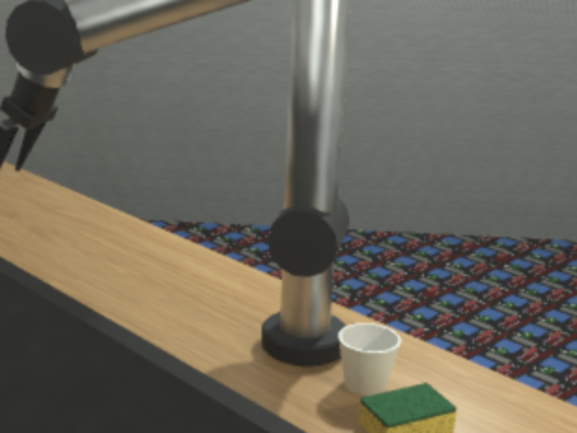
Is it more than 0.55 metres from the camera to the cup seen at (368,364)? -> Yes.
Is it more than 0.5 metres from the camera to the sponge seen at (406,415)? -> Yes.
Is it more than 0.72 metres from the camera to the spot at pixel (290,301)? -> Yes.
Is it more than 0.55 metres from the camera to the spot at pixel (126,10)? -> Yes.
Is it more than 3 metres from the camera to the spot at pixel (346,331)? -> No.
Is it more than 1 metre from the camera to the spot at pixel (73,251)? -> Yes.
